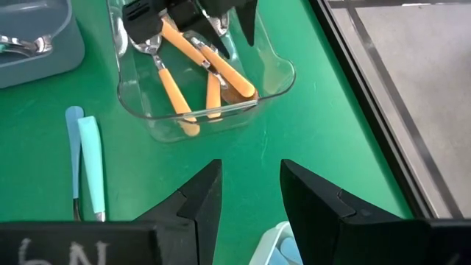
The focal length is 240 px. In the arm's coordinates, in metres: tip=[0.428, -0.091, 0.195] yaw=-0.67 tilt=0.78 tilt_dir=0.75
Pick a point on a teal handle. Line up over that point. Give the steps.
Teal handle: pixel (87, 122)
Spot straight below the gripper: (219, 210)
Gap right in the picture ≈ -0.158 m
Gap up in the picture ≈ 0.092 m
Picture right, in the arm's axes = (cos(yaw), sin(yaw)) = (cos(-0.67), sin(-0.67)) = (0.784, -0.621)
Picture up, in the arm's axes = (-sin(yaw), cos(yaw)) = (0.621, 0.784)
Move = gap right * picture right + gap up * picture up = -0.158 * (0.784, -0.621) + 0.092 * (0.621, 0.784) = (-0.067, 0.170) m
Goal = tip + move = (0.428, -0.091) + (-0.067, 0.170) = (0.361, 0.079) m
Distance to move = sqrt((-0.067)^2 + 0.170^2) = 0.183 m
Lined up before the move (within 0.02 m)? 0.183 >= 0.02, so no
